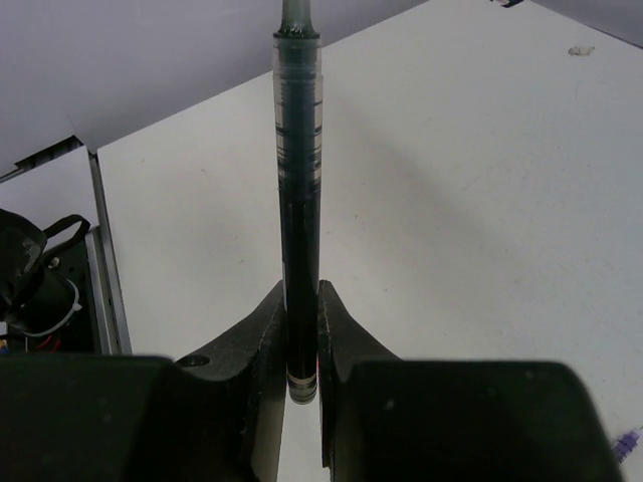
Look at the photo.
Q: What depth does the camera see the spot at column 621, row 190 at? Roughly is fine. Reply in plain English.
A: The distance between the lens and the spot at column 621, row 190 is 0.38 metres.
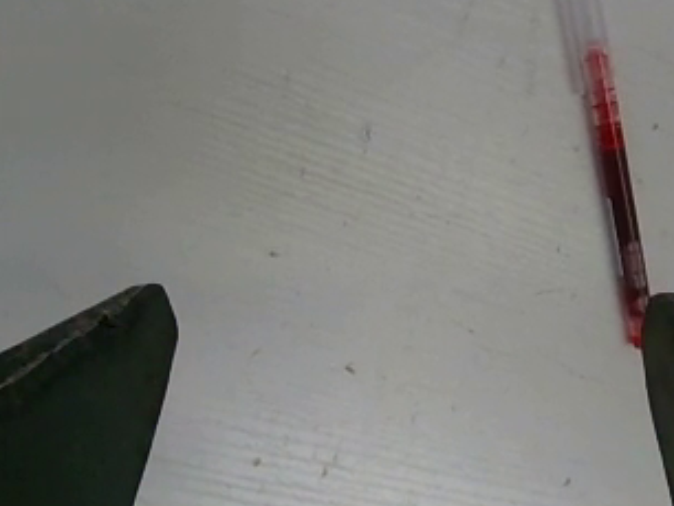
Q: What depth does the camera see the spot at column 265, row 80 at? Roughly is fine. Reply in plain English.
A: The distance between the lens and the spot at column 265, row 80 is 0.29 metres.
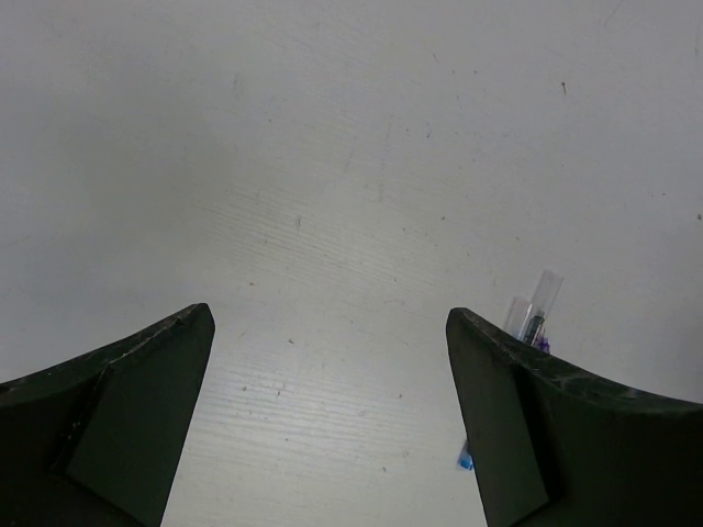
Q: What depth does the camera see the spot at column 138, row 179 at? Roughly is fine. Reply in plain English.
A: The distance between the lens and the spot at column 138, row 179 is 0.26 metres.
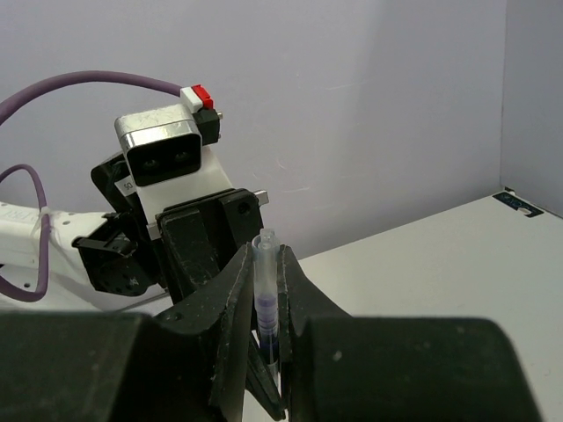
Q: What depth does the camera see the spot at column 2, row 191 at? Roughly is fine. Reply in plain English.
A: The distance between the lens and the spot at column 2, row 191 is 0.64 metres.
